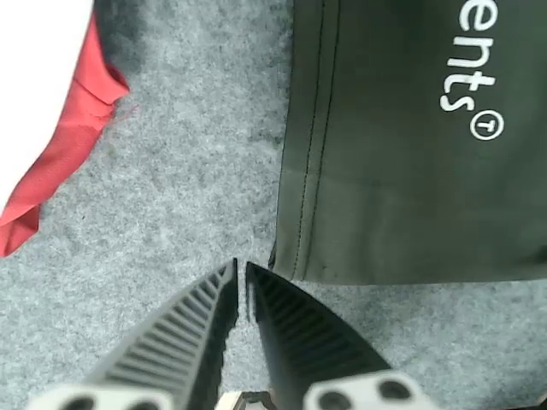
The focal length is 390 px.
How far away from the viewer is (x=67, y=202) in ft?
0.529

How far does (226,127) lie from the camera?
0.157m

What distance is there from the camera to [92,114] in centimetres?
14.0

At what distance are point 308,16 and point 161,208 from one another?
0.095m

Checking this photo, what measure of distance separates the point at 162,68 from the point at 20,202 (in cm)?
7.1

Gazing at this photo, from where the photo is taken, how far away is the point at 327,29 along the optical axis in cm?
13.8

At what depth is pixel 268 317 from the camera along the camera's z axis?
10.4 cm

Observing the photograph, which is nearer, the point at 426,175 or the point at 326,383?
the point at 326,383

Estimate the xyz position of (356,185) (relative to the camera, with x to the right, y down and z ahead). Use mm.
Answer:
(40, -8, 171)

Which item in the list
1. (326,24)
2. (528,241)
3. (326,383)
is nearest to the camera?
(326,383)

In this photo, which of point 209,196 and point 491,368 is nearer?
point 209,196

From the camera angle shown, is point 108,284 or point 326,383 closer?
point 326,383

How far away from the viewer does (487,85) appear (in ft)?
0.498

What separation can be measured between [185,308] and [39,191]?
0.080 m

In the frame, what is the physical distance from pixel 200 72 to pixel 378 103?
7.0 centimetres

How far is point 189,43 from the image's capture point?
0.141 m

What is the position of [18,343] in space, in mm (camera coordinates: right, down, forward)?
(-119, 67, 187)

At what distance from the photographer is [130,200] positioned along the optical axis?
16.4cm

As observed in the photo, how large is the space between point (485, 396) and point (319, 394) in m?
0.232

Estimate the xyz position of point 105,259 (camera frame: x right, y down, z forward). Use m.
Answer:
(-0.071, 0.025, 0.173)

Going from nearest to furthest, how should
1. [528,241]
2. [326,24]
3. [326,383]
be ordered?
1. [326,383]
2. [326,24]
3. [528,241]

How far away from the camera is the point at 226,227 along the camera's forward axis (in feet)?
0.578

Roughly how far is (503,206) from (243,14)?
5.64 inches
